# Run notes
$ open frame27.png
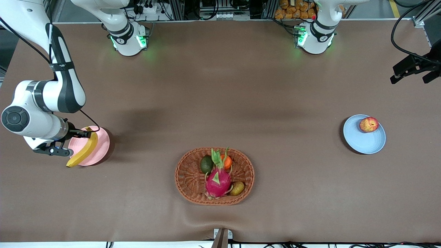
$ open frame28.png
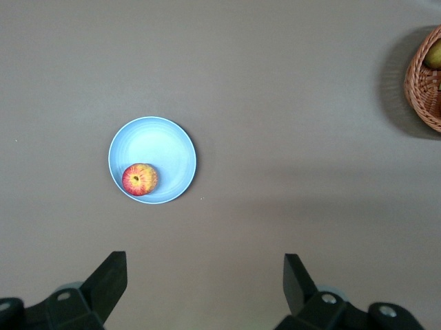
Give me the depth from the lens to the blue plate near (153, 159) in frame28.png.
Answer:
The depth is 62.2 centimetres.
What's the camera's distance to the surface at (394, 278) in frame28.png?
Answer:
Close to 66.6 centimetres.
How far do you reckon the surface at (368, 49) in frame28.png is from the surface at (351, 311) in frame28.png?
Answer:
I get 65.4 centimetres.
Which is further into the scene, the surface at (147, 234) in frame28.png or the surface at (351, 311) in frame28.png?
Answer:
the surface at (147, 234) in frame28.png
